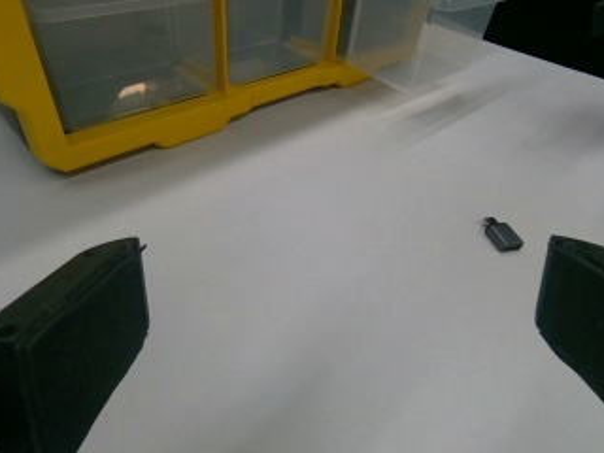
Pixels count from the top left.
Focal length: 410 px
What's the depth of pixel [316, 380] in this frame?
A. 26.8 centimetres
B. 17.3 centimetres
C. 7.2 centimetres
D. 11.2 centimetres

B.

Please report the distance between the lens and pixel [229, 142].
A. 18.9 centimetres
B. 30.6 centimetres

B.

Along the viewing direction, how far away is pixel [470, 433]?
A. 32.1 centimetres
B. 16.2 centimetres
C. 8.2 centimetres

B.

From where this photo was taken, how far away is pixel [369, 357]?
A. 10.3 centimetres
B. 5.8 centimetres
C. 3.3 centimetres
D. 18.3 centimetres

D.

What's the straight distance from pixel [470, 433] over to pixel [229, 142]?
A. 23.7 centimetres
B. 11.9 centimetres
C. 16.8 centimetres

A.

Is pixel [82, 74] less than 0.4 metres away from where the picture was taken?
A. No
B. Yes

B.

